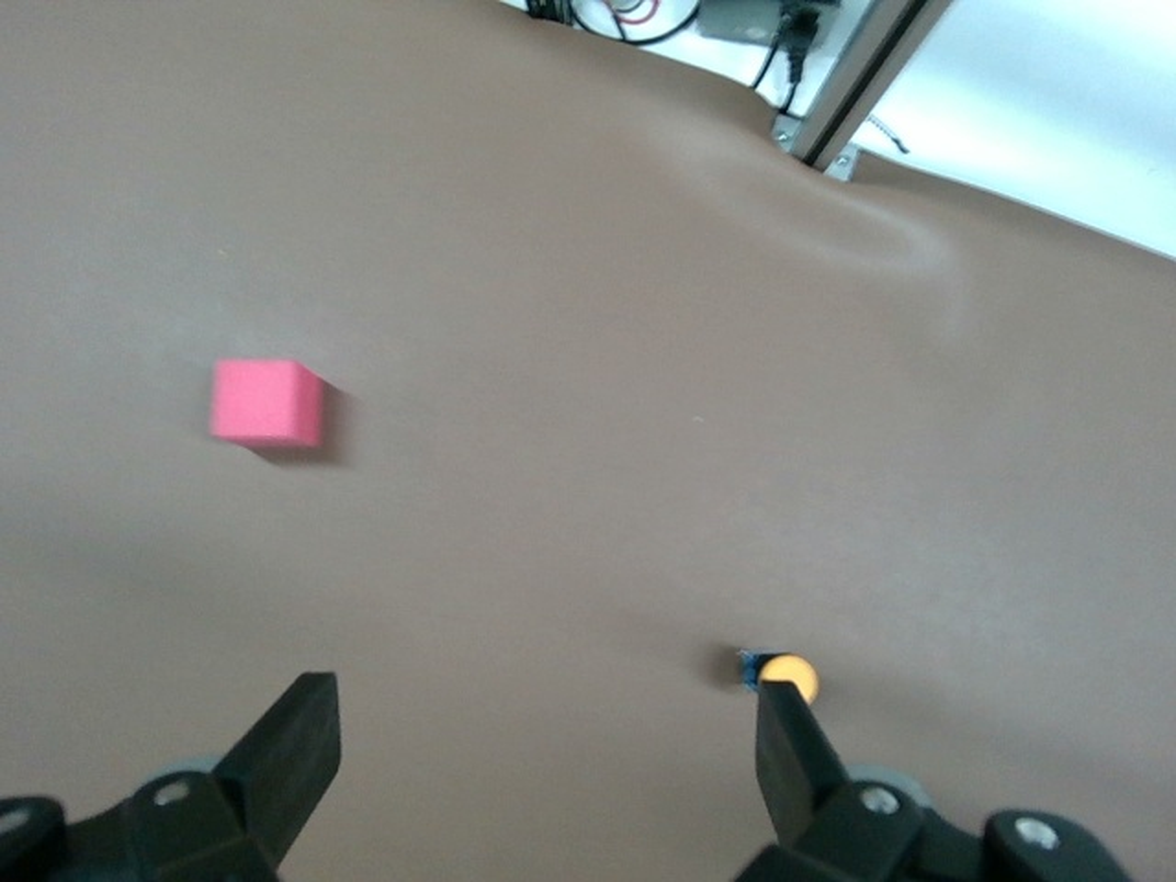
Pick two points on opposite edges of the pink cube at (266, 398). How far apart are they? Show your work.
True span ≈ 6.5 cm
Opposite edges: (266, 361), (266, 447)
Span in pixels = 447 - 361 = 86 px
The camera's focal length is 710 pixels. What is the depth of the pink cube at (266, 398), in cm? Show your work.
Distance = focal length * true span / span in pixels = 710 * 6.5 / 86 = 53.7 cm
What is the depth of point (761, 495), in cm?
60.2
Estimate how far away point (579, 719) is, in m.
0.570
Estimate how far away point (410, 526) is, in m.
0.581
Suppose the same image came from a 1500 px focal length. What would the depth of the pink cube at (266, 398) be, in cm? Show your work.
Distance = focal length * true span / span in pixels = 1500 * 6.5 / 86 = 113.4 cm
